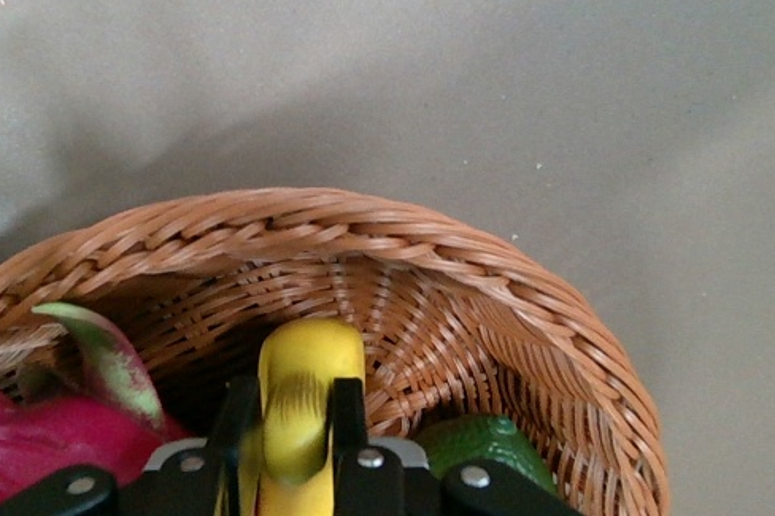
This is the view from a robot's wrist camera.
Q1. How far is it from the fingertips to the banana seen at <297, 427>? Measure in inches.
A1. 0.6 inches

